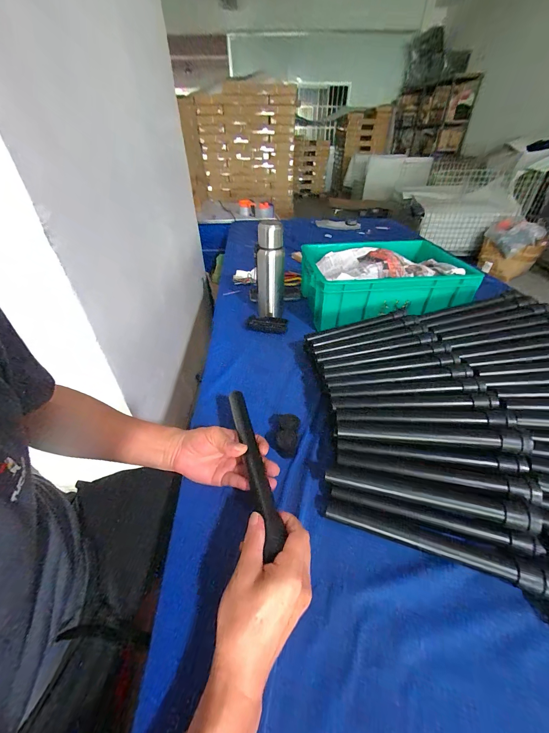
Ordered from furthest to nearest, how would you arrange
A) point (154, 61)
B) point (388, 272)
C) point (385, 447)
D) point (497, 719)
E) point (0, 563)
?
point (154, 61) > point (388, 272) > point (385, 447) > point (497, 719) > point (0, 563)

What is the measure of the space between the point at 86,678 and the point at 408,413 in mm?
523

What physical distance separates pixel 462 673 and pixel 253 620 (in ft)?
0.693

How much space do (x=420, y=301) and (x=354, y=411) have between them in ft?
1.399

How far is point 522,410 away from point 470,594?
10.31 inches

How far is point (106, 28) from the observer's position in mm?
807

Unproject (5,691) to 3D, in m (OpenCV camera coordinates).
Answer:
(-0.208, 0.251, 0.218)

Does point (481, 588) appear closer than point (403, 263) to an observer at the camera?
Yes

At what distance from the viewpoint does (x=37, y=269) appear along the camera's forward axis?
0.566 meters

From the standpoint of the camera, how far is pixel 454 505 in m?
0.352

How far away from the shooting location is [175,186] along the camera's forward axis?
1252 millimetres

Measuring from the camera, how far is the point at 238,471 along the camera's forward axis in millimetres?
401

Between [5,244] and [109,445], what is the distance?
446 mm

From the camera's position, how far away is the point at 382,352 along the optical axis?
55.3 cm

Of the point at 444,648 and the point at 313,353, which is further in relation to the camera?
the point at 313,353

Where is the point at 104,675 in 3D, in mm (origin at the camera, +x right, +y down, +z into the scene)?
(-199, 362, 331)

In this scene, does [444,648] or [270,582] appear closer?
[270,582]

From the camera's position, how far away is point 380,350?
560mm

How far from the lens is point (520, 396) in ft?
1.433

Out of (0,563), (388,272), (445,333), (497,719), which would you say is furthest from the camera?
(388,272)

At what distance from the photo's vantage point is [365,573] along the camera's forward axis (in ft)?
1.081

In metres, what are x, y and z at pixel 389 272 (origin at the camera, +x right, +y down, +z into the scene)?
(0.292, -0.238, 0.716)

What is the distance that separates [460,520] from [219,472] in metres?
0.317
